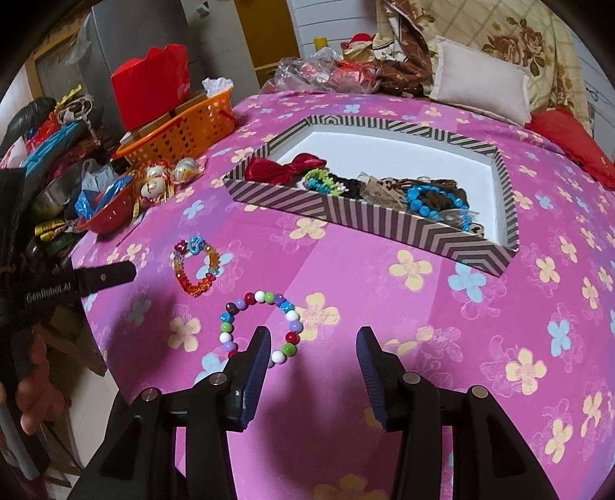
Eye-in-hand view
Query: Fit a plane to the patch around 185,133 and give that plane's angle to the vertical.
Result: 8°
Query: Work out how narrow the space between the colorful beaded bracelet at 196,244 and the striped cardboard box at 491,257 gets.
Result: 67 millimeters
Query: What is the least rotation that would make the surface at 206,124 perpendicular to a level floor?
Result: 8°
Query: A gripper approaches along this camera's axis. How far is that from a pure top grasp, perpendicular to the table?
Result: 43°
